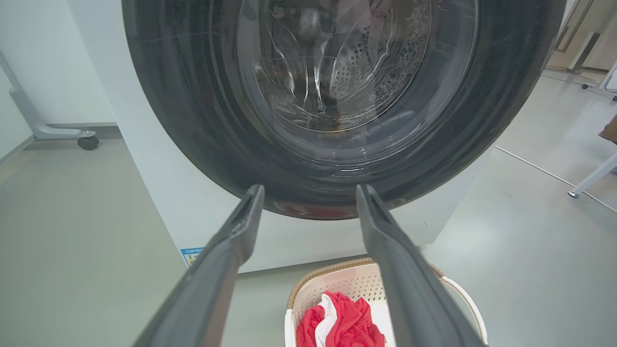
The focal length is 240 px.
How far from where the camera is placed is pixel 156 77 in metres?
0.24

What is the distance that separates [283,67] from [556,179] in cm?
144.1

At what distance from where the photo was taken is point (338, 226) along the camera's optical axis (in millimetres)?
484

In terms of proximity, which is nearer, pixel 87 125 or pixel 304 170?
pixel 304 170

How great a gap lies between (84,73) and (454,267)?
1.36 meters

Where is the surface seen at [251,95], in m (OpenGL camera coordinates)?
(-0.072, 0.112, -0.290)

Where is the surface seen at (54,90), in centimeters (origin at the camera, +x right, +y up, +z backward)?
(-94.8, 35.1, -81.2)

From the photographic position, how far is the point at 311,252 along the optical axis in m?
0.53

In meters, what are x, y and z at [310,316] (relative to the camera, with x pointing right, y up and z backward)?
(0.002, -0.237, -0.420)

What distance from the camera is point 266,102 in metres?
0.31

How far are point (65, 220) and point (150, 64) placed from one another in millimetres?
686

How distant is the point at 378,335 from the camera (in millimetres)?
401

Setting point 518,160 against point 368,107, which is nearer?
point 368,107

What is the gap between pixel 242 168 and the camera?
327mm

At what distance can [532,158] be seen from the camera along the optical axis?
1196 mm

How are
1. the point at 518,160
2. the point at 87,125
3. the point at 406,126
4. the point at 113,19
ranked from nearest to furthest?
the point at 113,19, the point at 406,126, the point at 87,125, the point at 518,160

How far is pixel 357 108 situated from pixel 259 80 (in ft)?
0.53

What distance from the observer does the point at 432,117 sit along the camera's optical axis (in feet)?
1.21

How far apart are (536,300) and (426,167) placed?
55.3cm

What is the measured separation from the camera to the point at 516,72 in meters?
0.31

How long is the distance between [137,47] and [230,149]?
0.459 ft

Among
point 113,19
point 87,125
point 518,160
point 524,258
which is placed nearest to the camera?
point 113,19

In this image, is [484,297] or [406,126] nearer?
[406,126]
